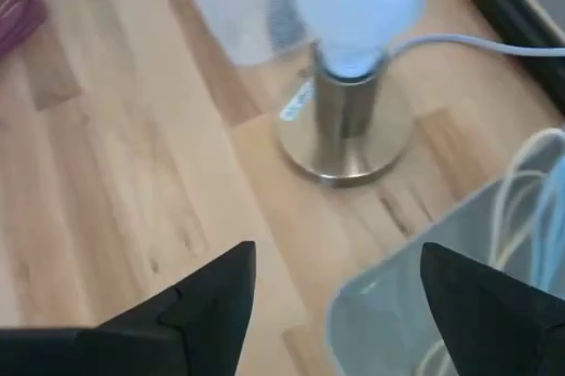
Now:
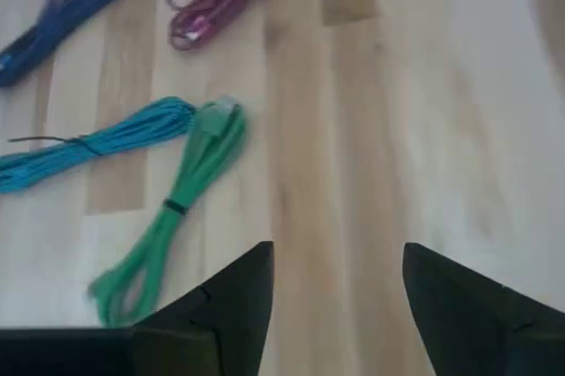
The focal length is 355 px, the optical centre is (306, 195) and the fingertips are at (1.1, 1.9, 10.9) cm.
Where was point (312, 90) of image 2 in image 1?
[35, 169]
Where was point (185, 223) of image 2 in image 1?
out of view
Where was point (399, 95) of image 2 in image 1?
[107, 154]
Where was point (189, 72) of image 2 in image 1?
out of view
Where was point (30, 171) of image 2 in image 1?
out of view
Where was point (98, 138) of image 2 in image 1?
out of view
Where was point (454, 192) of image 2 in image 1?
[160, 219]
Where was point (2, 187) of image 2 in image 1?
out of view
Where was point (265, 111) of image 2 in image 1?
out of view
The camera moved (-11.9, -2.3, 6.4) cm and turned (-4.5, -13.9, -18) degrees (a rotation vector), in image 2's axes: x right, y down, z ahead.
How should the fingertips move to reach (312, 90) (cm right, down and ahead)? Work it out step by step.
Same point in image 1: (35, 169)
Lens distortion: small
Corrected for the turn = (35, 169) rotated by (4.5, 13.9, 18) degrees = (170, 85)
Disparity in x = 170 - 312 = -142 px
Pixels from centre = 170 - 306 = -136 px
Depth = (focal length * move right - pixels from centre * move ahead) / disparity = (355 * (-11.9) - (-136) * 6.4) / (-142) = (-4224.5 - (-870.4)) / (-142) = -3354.1 / (-142) = 23.6 cm
Right of the camera = (x - centre x) * depth / focal length = (312 - 306) * 23.6 / 355 = 0.4 cm
Down from the camera = (y - centre y) * depth / focal length = (90 - 195) * 23.6 / 355 = -7.0 cm
From the fingertips = (right, down, depth) - fingertips = (0.4, -7.0, 23.6) - (1.1, 1.9, 10.9) = (-0.7, -8.9, 12.7) cm
Between the fingers? no
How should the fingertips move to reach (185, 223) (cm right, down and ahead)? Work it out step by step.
Same point in image 1: out of view, so can't triangulate
Estimated depth ~ 22.6 cm
Right of the camera = (x - centre x) * depth / focal length = (185 - 306) * 22.6 / 355 = -7.7 cm
Down from the camera = (y - centre y) * depth / focal length = (223 - 195) * 22.6 / 355 = 1.8 cm
From the fingertips = (right, down, depth) - fingertips = (-7.7, 1.8, 22.6) - (1.1, 1.9, 10.9) = (-8.8, -0.1, 11.7) cm
Between the fingers? no
